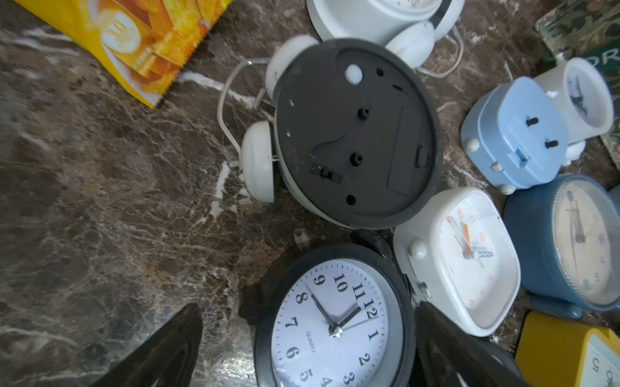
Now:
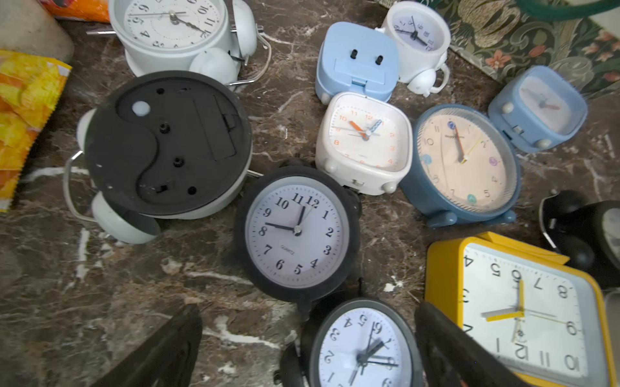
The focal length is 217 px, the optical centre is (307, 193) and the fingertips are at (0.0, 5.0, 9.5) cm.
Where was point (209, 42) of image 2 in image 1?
[427, 12]
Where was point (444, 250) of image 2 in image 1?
[553, 328]
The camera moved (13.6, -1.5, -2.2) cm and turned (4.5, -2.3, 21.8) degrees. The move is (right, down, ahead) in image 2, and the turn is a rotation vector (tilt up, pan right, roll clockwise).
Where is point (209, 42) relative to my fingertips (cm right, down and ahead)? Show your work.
Match in image 1: (427, 12)
Lens distortion: small
Corrected for the turn = (427, 12) rotated by (-4.5, 2.3, -21.8) degrees = (360, 6)
Parallax in x = 360 − 209 = 151 px
Pixels from centre = 360 − 307 = 53 px
Depth = (focal length × move right − pixels from centre × move ahead) / parallax = (217 × 13.6 − 53 × (-2.2)) / 151 = (2951.2 − (-116.6)) / 151 = 3067.8 / 151 = 20.3 cm
Right of the camera ≈ -9.2 cm
Down from the camera ≈ -13.3 cm
From the fingertips = (right, down, depth) − fingertips = (-9.2, -13.3, 20.3) − (0.0, 5.0, 9.5) = (-9.2, -18.3, 10.8) cm
Would closing now pinch that exact spot? no
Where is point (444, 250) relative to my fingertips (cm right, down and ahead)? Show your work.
Match in image 1: (553, 328)
Lens distortion: small
Corrected for the turn = (553, 328) rotated by (-4.5, 2.3, -21.8) degrees = (623, 246)
Parallax in x = 623 − 444 = 179 px
Pixels from centre = 623 − 307 = 316 px
Depth = (focal length × move right − pixels from centre × move ahead) / parallax = (217 × 13.6 − 316 × (-2.2)) / 179 = (2951.2 − (-695.2)) / 179 = 3646.4 / 179 = 20.4 cm
Right of the camera ≈ 12.9 cm
Down from the camera ≈ 5.0 cm
From the fingertips = (right, down, depth) − fingertips = (12.9, 5.0, 20.4) − (0.0, 5.0, 9.5) = (12.9, 0.0, 10.9) cm
Would closing now pinch that exact spot? no
